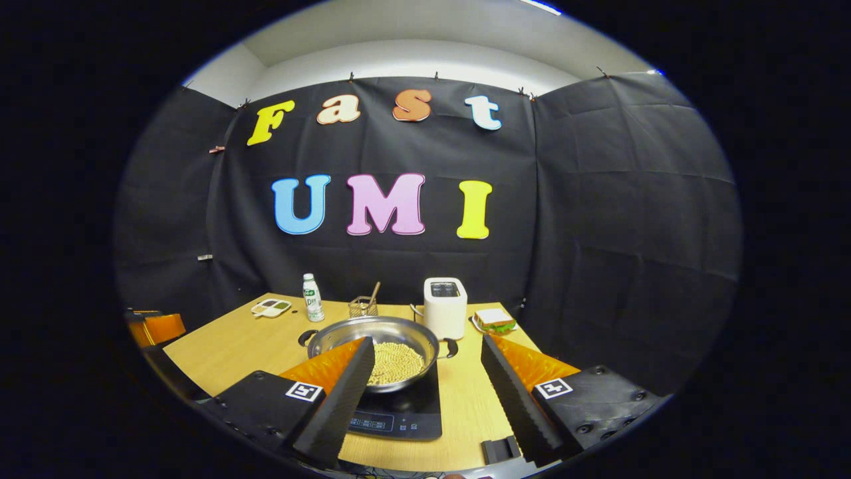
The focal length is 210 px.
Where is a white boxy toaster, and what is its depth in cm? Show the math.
Position in the image: (444, 308)
Opposite edges: (423, 310), (467, 310)
Apparent size = 467 - 423 = 44 px
Physical size: about 12.5 cm
Depth = focal length * physical size / apparent size = 210 * 12.5 / 44 = 59.7 cm
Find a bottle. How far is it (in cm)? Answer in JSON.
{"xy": [310, 297], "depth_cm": 67.4}
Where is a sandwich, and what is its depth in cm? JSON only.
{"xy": [494, 320], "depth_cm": 62.5}
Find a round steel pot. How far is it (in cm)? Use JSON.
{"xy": [401, 332], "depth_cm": 50.7}
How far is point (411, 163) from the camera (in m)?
0.959
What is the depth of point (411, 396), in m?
0.338
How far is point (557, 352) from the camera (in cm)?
80.4
